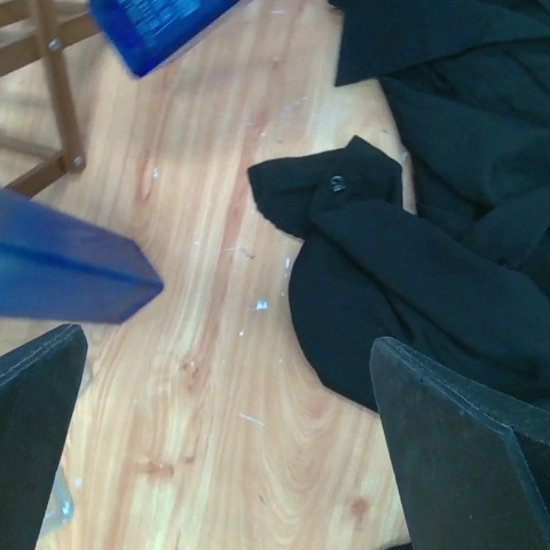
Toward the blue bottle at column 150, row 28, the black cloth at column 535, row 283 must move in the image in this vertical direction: up.
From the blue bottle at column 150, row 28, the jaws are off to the right as seen in the photo.
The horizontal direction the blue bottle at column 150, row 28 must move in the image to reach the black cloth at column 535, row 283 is right.
